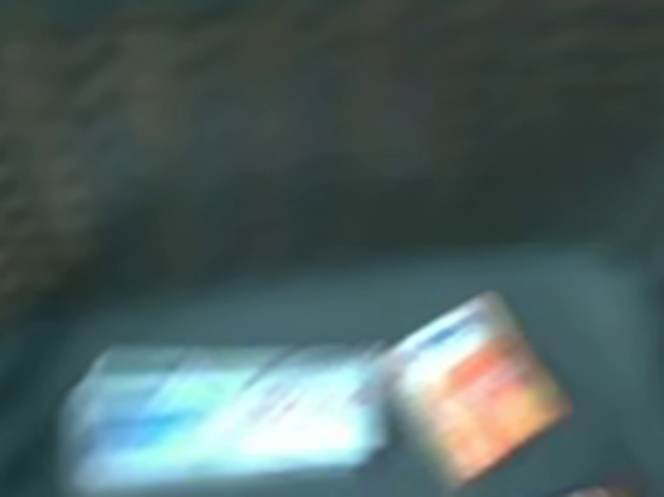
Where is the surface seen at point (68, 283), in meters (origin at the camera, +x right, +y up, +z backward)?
(-0.110, -0.016, -0.454)

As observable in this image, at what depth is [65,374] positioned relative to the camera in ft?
1.589

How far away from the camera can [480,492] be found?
47.5cm

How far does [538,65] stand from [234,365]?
8.76 inches

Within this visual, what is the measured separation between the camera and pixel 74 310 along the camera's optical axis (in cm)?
47.6

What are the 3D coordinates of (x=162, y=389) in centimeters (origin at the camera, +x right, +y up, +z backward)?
(-7.7, -6.7, -48.5)

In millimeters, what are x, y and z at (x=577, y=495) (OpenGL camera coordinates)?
(122, -124, -476)

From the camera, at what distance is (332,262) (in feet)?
1.604

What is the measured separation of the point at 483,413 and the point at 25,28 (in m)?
0.287

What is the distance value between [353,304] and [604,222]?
13.5cm

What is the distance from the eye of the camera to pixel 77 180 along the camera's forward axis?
0.380 metres

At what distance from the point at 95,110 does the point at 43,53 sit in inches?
1.24

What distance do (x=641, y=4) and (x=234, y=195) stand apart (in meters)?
0.176

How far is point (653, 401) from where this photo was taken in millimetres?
499

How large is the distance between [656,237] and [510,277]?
0.286ft

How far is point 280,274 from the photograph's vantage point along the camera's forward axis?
19.20 inches

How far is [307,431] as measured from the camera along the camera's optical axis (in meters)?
0.483

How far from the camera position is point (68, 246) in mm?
423
